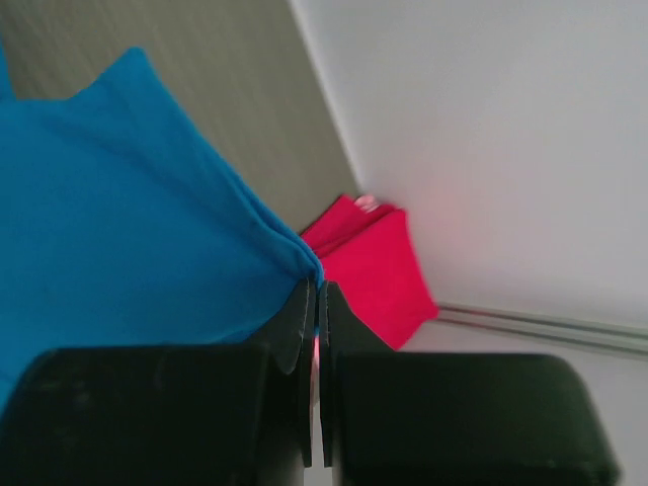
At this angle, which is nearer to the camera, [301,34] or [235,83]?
[235,83]

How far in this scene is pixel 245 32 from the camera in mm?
482

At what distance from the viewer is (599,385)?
0.50 metres

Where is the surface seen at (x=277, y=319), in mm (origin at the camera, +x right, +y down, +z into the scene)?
(-12, 20, 102)

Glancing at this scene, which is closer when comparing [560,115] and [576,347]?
[560,115]

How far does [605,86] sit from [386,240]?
0.32 metres

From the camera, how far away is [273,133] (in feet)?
1.70

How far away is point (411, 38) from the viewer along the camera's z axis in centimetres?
47.0

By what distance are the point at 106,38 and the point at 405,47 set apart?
0.33m

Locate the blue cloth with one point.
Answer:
(123, 224)

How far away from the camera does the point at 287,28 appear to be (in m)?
0.53

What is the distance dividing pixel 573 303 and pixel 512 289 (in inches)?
3.20

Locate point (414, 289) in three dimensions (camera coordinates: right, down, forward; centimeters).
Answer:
(14.5, 7.6, 64.6)

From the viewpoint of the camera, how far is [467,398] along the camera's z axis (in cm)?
3.2

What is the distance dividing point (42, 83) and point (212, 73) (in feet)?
0.57

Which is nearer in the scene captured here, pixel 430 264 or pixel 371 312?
pixel 371 312

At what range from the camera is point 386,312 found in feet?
1.98

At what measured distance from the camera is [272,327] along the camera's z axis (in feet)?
0.32
